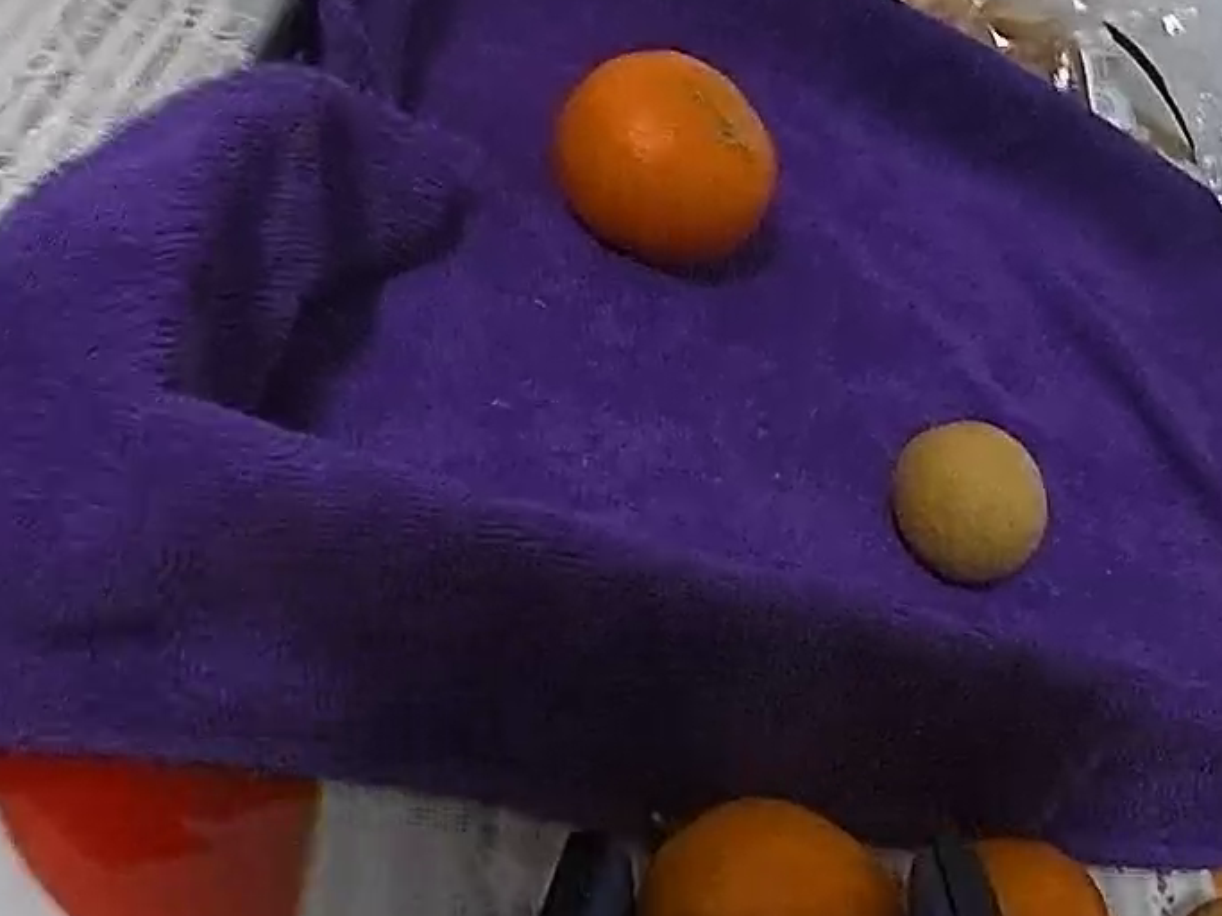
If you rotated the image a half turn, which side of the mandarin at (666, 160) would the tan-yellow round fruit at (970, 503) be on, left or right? Left
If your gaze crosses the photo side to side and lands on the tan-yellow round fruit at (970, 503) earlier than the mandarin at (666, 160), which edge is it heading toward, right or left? Left
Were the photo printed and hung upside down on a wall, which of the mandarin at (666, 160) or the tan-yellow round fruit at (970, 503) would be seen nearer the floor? The mandarin
